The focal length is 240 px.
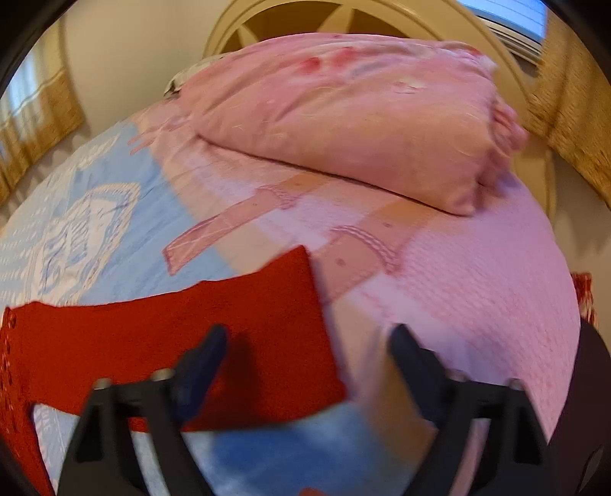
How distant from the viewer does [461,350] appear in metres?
0.14

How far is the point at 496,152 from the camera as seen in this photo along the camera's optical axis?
0.581ft

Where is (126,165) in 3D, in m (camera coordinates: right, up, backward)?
(-0.394, 0.213, -0.365)

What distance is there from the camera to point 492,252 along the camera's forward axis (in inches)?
7.49

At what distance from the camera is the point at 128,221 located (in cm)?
26.3

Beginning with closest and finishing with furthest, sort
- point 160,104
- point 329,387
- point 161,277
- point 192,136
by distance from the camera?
point 329,387 → point 161,277 → point 192,136 → point 160,104

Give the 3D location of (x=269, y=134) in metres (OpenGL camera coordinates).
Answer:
(-0.048, 0.162, -0.262)

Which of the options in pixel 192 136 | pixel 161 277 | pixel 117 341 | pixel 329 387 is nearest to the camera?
pixel 329 387

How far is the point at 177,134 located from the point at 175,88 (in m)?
0.60

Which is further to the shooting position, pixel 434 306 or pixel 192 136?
pixel 192 136

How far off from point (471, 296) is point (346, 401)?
0.429 feet

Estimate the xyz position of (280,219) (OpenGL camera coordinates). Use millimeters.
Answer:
(-27, 44, -229)

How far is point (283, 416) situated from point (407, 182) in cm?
23.8

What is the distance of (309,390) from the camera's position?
0.428 feet

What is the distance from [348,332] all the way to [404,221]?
125 millimetres

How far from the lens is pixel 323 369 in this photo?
138mm

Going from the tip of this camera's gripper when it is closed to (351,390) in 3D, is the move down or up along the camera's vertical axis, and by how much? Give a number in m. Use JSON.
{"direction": "down", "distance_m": 0.042}

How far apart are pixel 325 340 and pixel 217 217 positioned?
0.18 metres

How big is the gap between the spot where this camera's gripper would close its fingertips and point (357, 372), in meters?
0.04

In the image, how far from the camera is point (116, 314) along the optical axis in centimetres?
17.7

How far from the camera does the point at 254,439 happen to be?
0.371ft

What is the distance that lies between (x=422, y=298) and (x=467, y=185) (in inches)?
5.57

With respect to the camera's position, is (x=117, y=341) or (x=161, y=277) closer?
(x=117, y=341)

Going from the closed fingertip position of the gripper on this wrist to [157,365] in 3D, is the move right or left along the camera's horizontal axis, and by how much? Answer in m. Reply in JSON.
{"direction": "left", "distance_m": 0.119}

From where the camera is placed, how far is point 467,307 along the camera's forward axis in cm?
15.4

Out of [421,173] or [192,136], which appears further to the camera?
[192,136]

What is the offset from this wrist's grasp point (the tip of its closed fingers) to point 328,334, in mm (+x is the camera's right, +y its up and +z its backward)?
(12, -11, -24)
